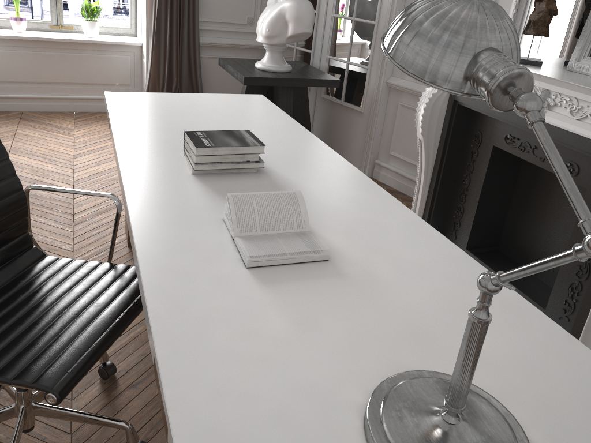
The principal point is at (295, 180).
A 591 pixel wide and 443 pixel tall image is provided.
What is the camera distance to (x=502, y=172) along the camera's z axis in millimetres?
2912

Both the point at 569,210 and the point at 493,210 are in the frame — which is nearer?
the point at 569,210

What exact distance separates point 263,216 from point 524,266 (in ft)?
2.82

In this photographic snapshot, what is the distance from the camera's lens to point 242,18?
15.8ft

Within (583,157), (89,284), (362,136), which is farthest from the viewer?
(362,136)

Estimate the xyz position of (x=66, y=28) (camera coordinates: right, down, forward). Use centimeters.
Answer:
(-220, -146, 490)

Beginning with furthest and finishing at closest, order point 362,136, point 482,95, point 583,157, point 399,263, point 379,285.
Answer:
1. point 362,136
2. point 583,157
3. point 399,263
4. point 379,285
5. point 482,95

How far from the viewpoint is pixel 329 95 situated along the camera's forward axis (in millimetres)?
4337

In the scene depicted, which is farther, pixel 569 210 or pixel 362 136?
pixel 362 136

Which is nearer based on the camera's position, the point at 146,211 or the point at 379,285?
the point at 379,285

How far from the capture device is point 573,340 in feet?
3.75

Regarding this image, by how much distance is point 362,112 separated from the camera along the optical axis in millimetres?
4056

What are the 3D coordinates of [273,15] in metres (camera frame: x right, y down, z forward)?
(-0.16, -1.19, 3.67)

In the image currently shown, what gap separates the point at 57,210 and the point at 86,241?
442 mm

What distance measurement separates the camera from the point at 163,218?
1.47m

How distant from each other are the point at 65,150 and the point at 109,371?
2546 millimetres

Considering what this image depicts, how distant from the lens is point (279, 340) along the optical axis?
40.9 inches

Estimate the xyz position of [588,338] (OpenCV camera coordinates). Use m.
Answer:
(1.23, 0.67, 2.15)

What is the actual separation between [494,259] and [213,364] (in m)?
2.47

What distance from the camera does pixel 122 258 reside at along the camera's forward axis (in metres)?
2.63

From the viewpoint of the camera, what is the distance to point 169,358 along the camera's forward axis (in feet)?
3.14

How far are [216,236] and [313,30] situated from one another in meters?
3.32

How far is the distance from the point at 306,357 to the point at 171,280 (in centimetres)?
38
